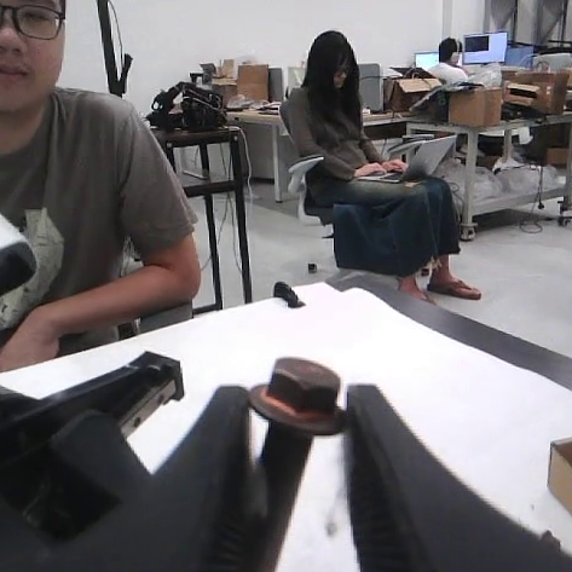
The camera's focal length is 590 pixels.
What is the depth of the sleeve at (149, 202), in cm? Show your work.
Actual size ≈ 15.1 cm
Opposite edges: (118, 139), (171, 245)
Size in pixels = √((171 - 118)² + (245 - 139)²) = 119 px
Depth = focal length · actual size / size in pixels = 590 · 15.1 / 119 = 74.9 cm
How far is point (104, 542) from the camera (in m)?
0.066
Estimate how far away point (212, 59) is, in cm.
433.6
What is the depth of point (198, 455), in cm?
8.7
